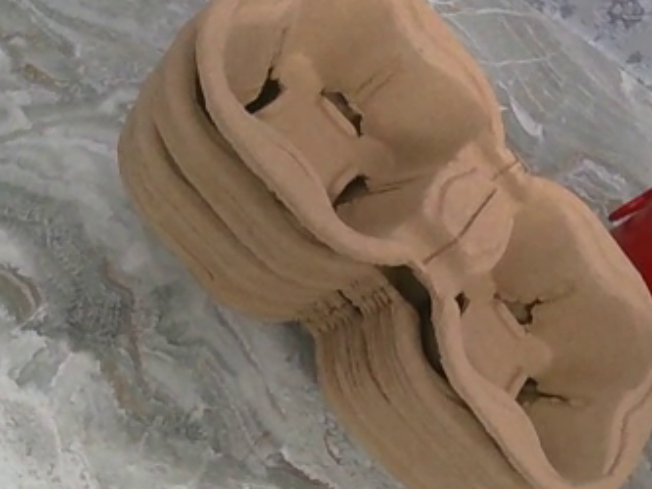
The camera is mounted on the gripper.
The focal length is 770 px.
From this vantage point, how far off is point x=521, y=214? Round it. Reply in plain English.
29 cm from the camera.

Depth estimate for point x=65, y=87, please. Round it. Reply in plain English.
Around 36 cm.

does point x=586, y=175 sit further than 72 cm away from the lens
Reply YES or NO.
NO

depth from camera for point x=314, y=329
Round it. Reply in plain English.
It's about 30 cm away.

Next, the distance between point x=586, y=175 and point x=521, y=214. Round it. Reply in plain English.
I'd say 22 cm.

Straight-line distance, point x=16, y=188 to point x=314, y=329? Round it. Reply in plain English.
roughly 14 cm

